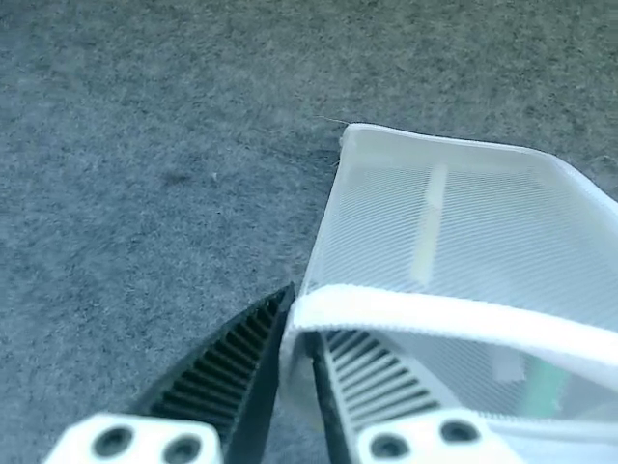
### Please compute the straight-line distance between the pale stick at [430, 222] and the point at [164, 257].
16.8 centimeters

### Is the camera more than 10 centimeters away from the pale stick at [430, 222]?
Yes

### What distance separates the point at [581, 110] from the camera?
29.0 centimeters

